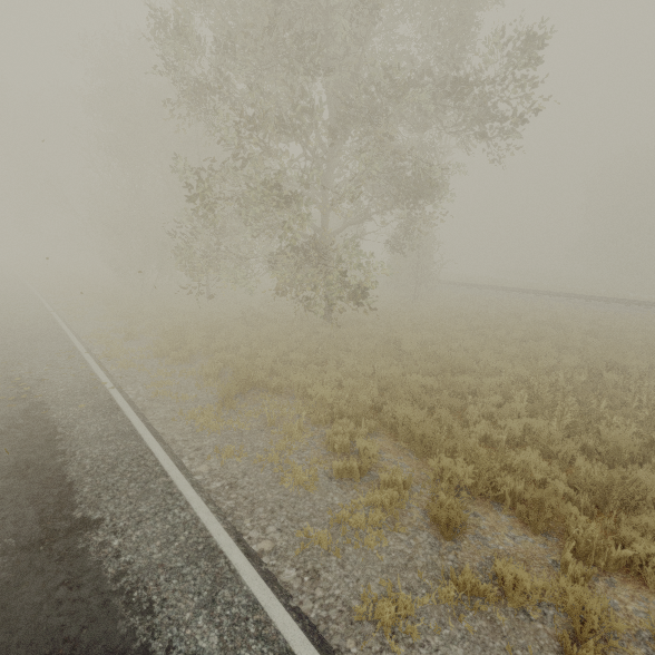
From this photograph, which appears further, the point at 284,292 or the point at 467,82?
the point at 284,292

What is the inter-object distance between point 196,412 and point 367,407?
3763mm

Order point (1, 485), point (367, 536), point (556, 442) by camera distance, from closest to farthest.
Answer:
point (367, 536) → point (1, 485) → point (556, 442)

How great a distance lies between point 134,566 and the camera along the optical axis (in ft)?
12.8

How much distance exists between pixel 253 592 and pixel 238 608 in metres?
0.22

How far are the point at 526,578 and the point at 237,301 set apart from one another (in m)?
18.7

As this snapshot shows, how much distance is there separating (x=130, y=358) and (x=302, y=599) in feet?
32.2

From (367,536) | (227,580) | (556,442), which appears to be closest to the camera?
(227,580)

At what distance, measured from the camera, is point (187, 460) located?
6.12 m

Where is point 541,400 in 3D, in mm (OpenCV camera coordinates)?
(5139, 1764, 8476)

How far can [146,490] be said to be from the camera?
5.13 meters

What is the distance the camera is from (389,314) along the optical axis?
17931mm

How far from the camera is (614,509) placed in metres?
5.37

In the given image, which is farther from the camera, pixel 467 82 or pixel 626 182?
pixel 626 182

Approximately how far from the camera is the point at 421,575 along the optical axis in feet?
13.3

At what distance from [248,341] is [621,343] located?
14862 millimetres

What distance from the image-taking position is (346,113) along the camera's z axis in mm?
11650

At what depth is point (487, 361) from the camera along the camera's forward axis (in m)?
11.9

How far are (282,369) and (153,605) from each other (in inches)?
268

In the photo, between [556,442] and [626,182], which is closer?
[556,442]

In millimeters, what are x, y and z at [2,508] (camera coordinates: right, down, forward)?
(-4226, 2365, 4628)

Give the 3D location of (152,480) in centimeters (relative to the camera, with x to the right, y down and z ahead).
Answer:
(-265, 232, 536)
